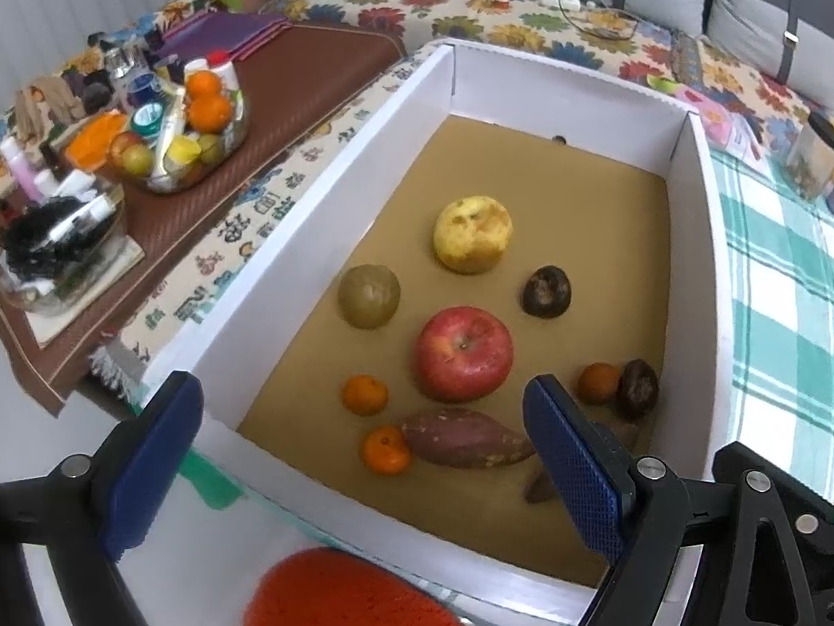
Query: Which object is larger in real-world size, the dark fruit seen at (548, 295) or the red apple?
A: the red apple
B: the dark fruit
Result: A
Query: Which way does the dark fruit seen at (548, 295) need to move, left or right, to be horizontally centred in the photo?
A: left
B: right
Result: A
Query: Can you confirm whether the brown-green fruit seen at (367, 289) is narrower than 0.08 meters?
A: No
B: Yes
Result: B
Query: With the brown-green fruit seen at (367, 289) as the goal, is the required motion of the dark fruit seen at (548, 295) to the left or to the right in the image?
A: left
B: right
Result: A
